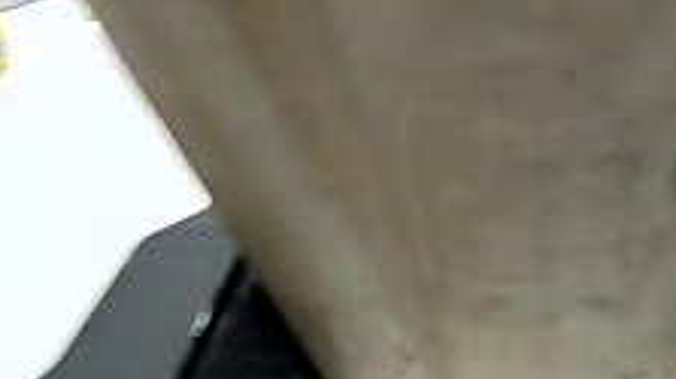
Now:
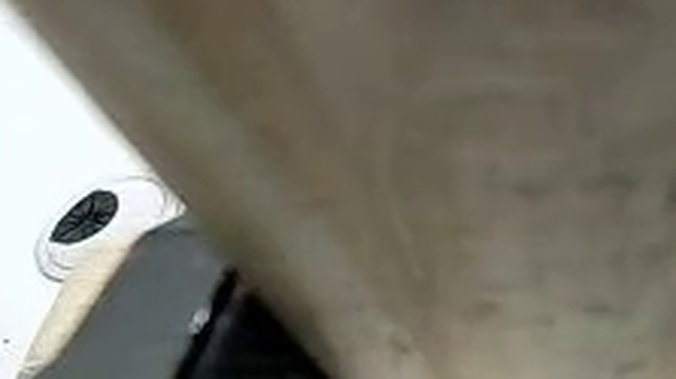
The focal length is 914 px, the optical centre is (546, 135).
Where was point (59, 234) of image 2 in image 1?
hidden
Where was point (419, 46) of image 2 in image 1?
moved
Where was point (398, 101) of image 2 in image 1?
moved
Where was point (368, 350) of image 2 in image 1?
on the gripper
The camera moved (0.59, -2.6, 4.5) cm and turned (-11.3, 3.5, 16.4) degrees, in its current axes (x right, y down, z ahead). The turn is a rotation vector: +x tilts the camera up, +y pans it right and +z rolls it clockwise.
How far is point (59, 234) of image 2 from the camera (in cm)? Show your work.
Same point in image 1: hidden, so can't triangulate
Estimated depth ≈ 31.6 cm
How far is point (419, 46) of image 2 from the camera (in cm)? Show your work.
Same point in image 1: it moved, so can't triangulate
Estimated depth ≈ 4.3 cm
